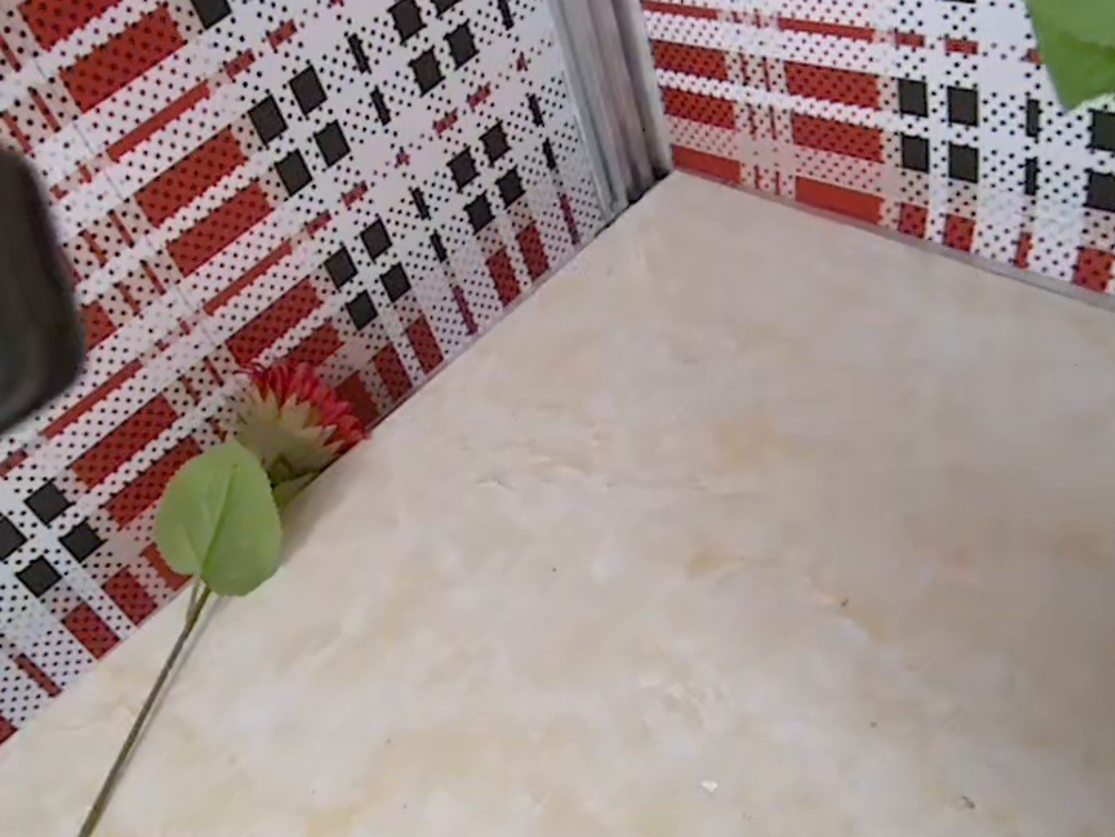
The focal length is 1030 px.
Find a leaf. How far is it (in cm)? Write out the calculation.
Location: (220, 536)
Opposite edges: (186, 463), (253, 590)
Span in pixels = sqrt((253 - 186)**2 + (590 - 463)**2) = 144 px
Physical span ~ 7.8 cm
Depth = focal length * physical span / span in pixels = 1030 * 7.8 / 144 = 55.8 cm
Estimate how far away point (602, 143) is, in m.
0.76
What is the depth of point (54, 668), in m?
0.66
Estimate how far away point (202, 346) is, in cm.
64.1
